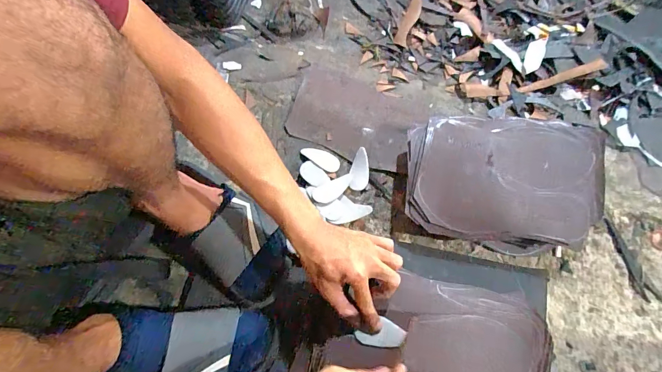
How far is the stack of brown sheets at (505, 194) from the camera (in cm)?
55.0
